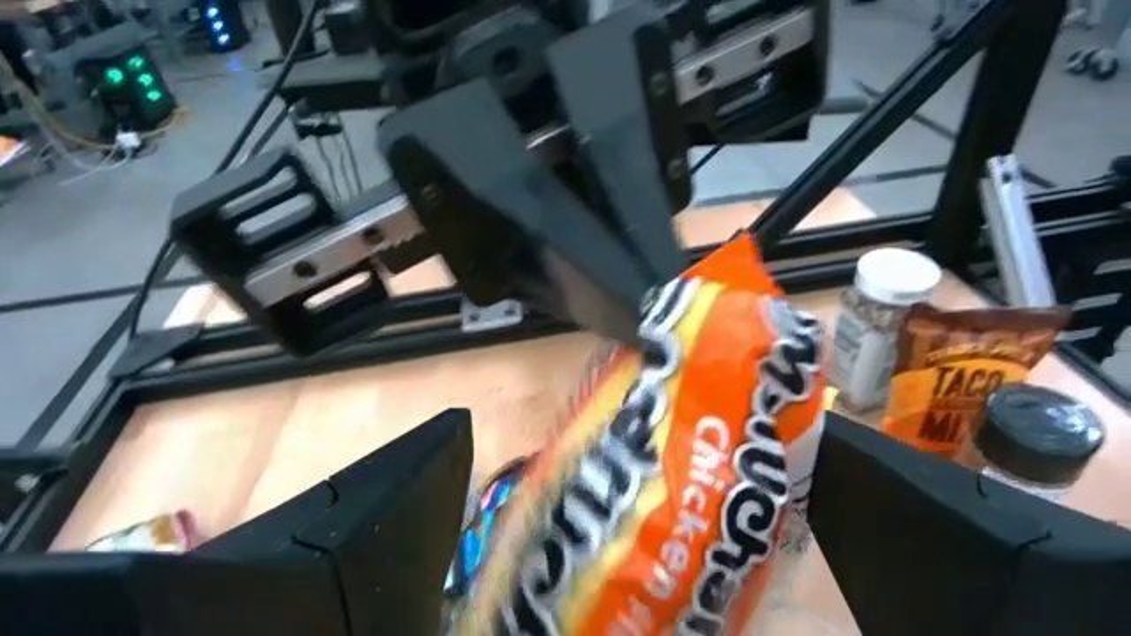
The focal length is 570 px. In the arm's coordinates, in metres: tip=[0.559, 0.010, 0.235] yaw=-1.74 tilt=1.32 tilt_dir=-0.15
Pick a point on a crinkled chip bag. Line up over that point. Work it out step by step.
Crinkled chip bag: pixel (633, 550)
Where the gripper would land: (623, 423)
Gap right in the picture: about -0.001 m
Gap up in the picture: about -0.036 m
Picture right, in the arm's axes = (cos(yaw), sin(yaw)) = (cos(-1.74), sin(-1.74)) = (-0.168, -0.986)
Picture up, in the arm's axes = (-sin(yaw), cos(yaw)) = (0.986, -0.168)
Move = gap right * picture right + gap up * picture up = -0.001 * (-0.168, -0.986) + (-0.036) * (0.986, -0.168) = (-0.035, 0.007) m
Target = tip + move = (0.559, 0.010) + (-0.035, 0.007) = (0.524, 0.017) m
Length of the move = sqrt((-0.035)^2 + 0.007^2) = 0.036 m
Already lined up (within 0.02 m)? 0.036 >= 0.02, so no
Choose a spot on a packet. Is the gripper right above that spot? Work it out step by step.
Packet: pixel (972, 350)
Where the gripper would land: (623, 423)
Gap right in the picture: about 0.190 m
Gap up in the picture: about 0.159 m
Picture right, in the arm's axes = (cos(yaw), sin(yaw)) = (cos(-1.74), sin(-1.74)) = (-0.168, -0.986)
Picture up, in the arm's axes = (-sin(yaw), cos(yaw)) = (0.986, -0.168)
Move = gap right * picture right + gap up * picture up = 0.190 * (-0.168, -0.986) + 0.159 * (0.986, -0.168) = (0.125, -0.214) m
Target = tip + move = (0.559, 0.010) + (0.125, -0.214) = (0.684, -0.204) m
Length of the move = sqrt(0.125^2 + (-0.214)^2) = 0.248 m
Lined up (within 0.02 m)? 0.248 >= 0.02, so no
